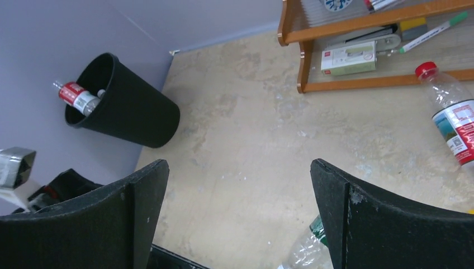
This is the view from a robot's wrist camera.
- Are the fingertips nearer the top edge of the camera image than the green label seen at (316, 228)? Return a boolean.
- true
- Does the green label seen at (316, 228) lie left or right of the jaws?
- right
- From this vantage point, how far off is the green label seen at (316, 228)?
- 432 mm
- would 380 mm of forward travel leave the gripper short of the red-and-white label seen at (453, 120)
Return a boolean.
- false
